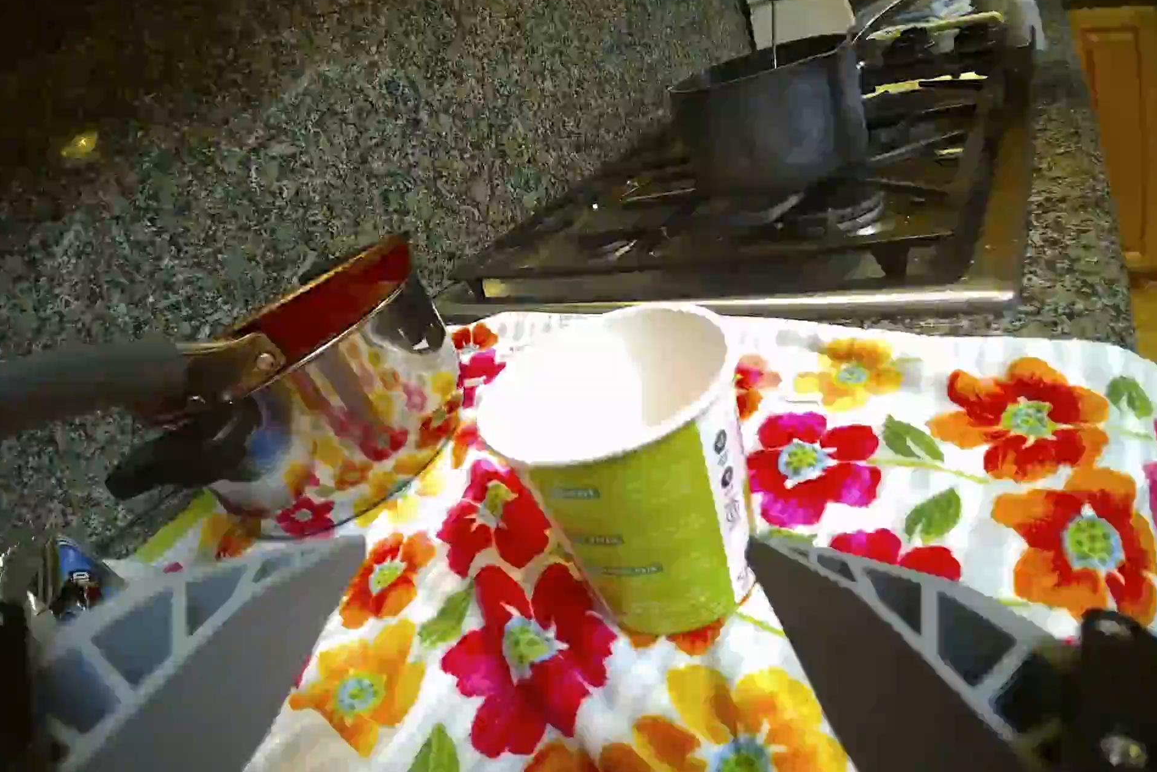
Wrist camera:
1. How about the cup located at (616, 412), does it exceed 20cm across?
no
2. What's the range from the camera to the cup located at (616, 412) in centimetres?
It's about 23cm away.
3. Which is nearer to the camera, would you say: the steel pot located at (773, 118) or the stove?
The stove is closer to the camera.
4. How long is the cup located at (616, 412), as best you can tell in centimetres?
Around 11cm long.
